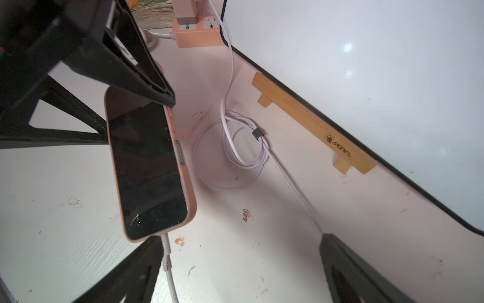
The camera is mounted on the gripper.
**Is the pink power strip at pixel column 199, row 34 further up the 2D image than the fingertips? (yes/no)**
Yes.

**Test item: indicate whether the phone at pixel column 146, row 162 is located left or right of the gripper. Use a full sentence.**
Measured against the claw, the phone at pixel column 146, row 162 lies left.

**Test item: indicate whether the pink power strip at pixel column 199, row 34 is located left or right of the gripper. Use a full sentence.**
Measured against the claw, the pink power strip at pixel column 199, row 34 lies left.

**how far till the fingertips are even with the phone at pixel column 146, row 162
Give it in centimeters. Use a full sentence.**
Along the tool axis, the phone at pixel column 146, row 162 sits beyond the tool tip by 6.3 centimeters.

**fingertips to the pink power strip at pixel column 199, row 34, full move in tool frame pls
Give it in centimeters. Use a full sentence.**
Move 8.6 centimeters to the left, 13.0 centimeters up and 35.1 centimeters forward.

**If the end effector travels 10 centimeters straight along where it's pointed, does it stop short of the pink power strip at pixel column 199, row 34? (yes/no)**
yes

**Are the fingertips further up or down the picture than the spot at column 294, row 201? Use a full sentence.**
In the picture, the fingertips appear further down.

